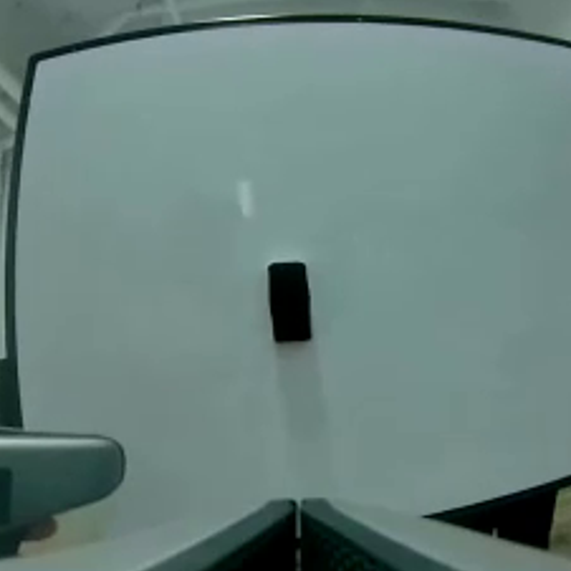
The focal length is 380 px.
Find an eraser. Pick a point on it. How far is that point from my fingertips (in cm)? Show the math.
Where the fingertips would meet: at (267, 491), depth ≈ 10.7 cm
Eraser: at (286, 301), depth ≈ 50.4 cm
Forward = object depth − fingertip depth = 50.4 − 10.7 = 39.7 cm
Right of the fingertips ≈ 0.1 cm
Down from the fingertips ≈ -6.6 cm
Straight-line distance = √(forward² + right² + down²) = √(39.7² + 0.1² + (-6.6)²) = 40.2 cm
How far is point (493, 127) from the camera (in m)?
0.594
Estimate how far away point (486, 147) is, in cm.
58.8
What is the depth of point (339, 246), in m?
0.551
